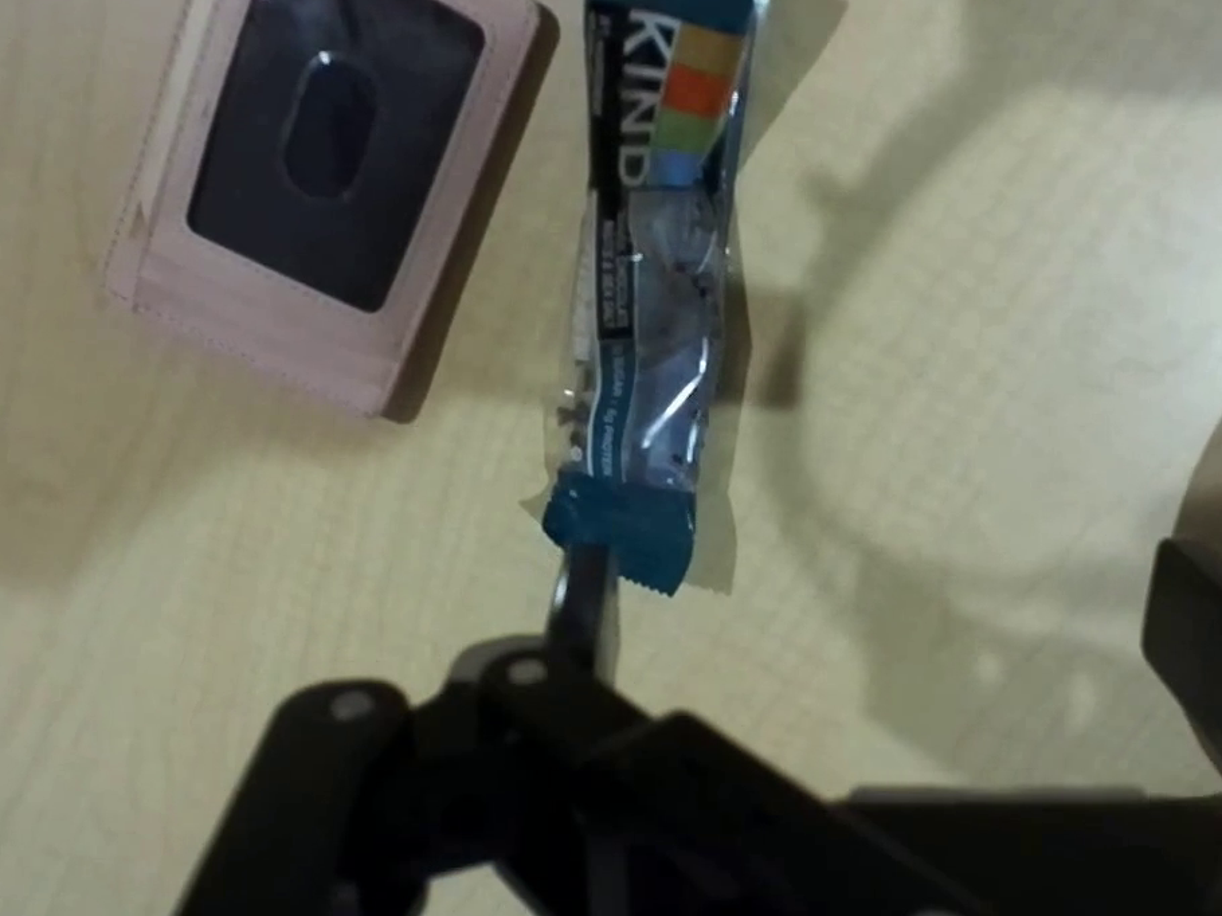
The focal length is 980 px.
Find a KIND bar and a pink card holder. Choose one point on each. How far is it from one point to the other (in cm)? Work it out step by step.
KIND bar: pixel (665, 40), depth ≈ 20.8 cm
Pink card holder: pixel (337, 105), depth ≈ 23.4 cm
Difference across the image ≈ 7.9 cm
Depth difference = 23.4 − 20.8 = 2.6 cm
Straight-line distance = √(difference across the image² + depth difference²) = √(7.9² + 2.6²) = 8.3 cm
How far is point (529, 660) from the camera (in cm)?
11.6
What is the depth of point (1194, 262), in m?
0.241
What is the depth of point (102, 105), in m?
0.250
